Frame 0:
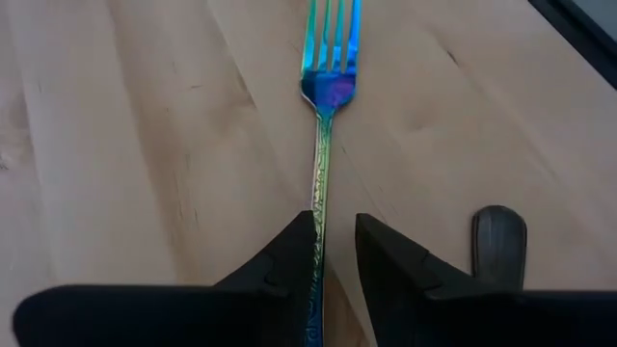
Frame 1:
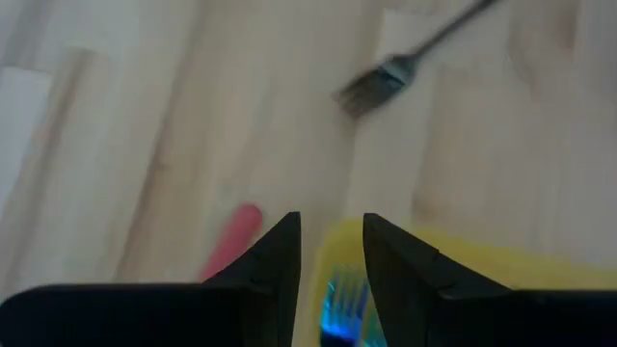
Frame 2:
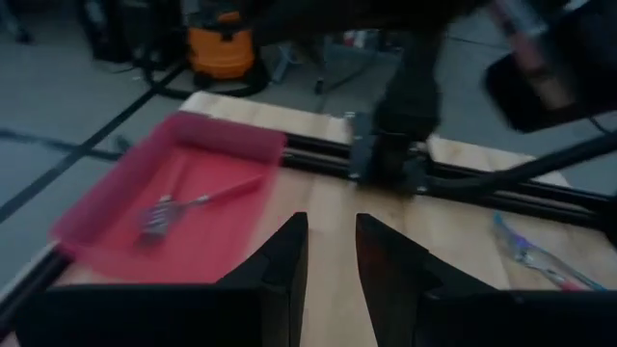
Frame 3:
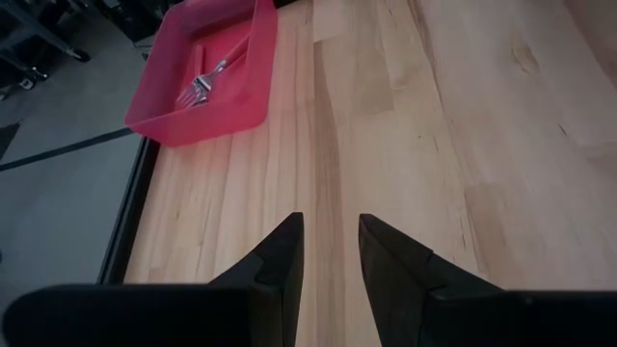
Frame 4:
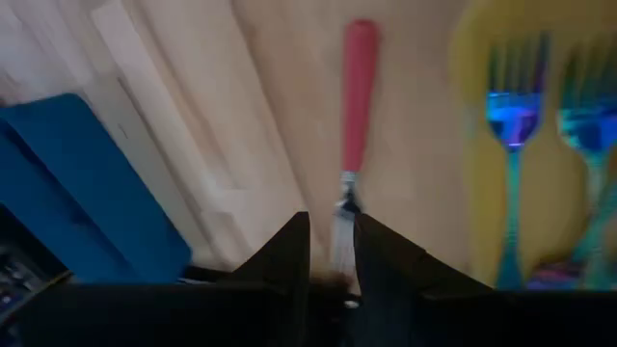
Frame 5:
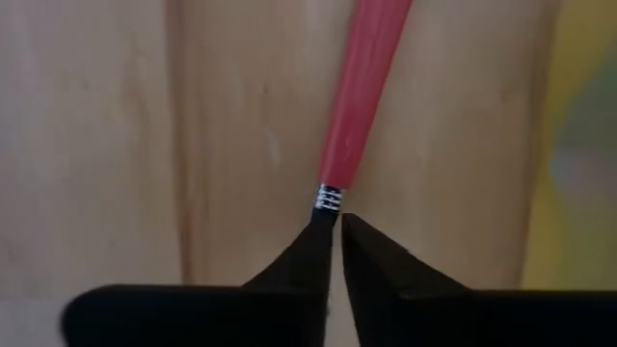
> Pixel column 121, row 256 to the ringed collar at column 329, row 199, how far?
7.5 centimetres
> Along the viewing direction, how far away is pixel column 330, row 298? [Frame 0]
9.9 centimetres
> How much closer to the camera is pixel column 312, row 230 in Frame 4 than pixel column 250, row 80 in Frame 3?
8.2 centimetres
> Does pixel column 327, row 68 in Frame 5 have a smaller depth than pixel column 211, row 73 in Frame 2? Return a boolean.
true
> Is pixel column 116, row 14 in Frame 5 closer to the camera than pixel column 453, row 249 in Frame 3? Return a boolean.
true
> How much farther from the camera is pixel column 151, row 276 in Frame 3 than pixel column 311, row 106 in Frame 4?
13.8 centimetres
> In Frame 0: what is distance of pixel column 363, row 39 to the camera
13.0 centimetres
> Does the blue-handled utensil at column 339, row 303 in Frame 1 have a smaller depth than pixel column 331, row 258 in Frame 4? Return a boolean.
true
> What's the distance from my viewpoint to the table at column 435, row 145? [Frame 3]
30.2 centimetres
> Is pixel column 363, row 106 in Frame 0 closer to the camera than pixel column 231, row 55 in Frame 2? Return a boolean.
true
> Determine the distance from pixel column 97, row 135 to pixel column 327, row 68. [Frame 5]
7.6 centimetres
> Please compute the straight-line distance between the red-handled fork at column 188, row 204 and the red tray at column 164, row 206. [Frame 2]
2.9 centimetres
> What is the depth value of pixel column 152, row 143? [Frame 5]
10.0 centimetres
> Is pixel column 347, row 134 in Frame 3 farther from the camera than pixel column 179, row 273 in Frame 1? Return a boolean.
true
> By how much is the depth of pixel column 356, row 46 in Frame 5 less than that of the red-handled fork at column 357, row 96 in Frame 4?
10.4 centimetres
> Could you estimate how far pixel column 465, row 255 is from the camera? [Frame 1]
21.4 centimetres
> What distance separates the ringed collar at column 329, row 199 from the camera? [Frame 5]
10.3 centimetres
